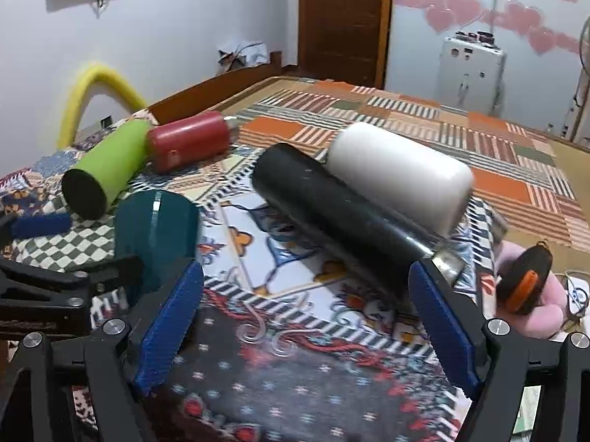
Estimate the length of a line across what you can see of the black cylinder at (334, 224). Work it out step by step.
True size ≈ 4.9 cm
Endpoints: (321, 244), (356, 193)
Apparent size = sqrt((356 - 321)^2 + (244 - 193)^2) = 62 px
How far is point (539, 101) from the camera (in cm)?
168.6
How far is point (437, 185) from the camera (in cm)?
24.0
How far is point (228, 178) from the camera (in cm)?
37.5
